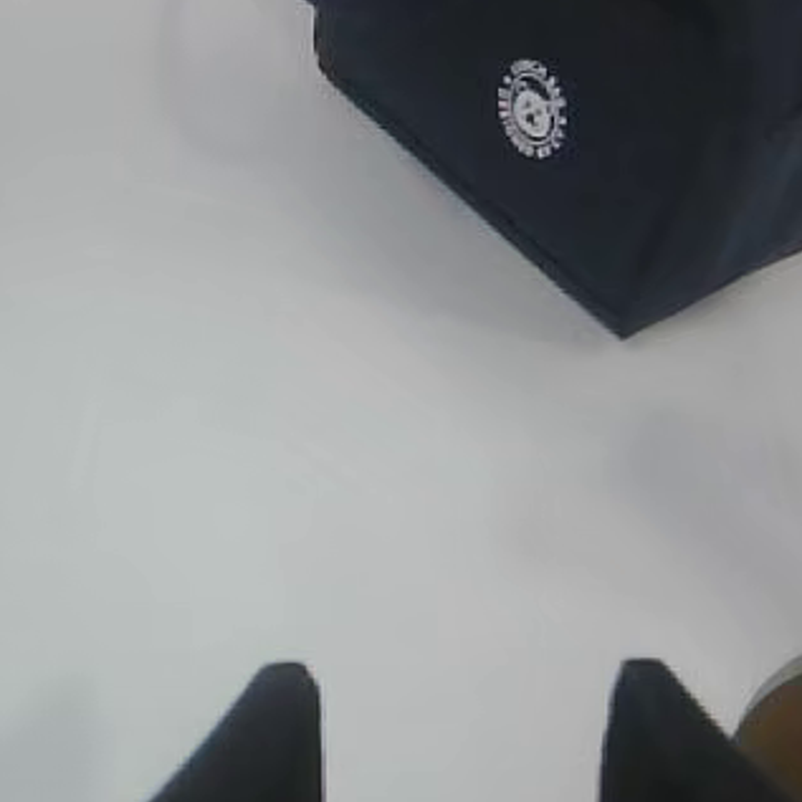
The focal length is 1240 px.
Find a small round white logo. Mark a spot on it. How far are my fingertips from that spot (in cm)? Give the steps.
Where the fingertips would meet: at (465, 790), depth ≈ 12.0 cm
Small round white logo: at (532, 110), depth ≈ 43.9 cm
Ahead = object depth − fingertip depth = 43.9 − 12.0 = 31.9 cm
Right of the fingertips ≈ 3.1 cm
Down from the fingertips ≈ -14.5 cm
Straight-line distance = √(ahead² + right² + down²) = √(31.9² + 3.1² + (-14.5)²) = 35.2 cm
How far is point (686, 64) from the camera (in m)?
0.37
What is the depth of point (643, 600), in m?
0.40
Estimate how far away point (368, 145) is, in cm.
54.5
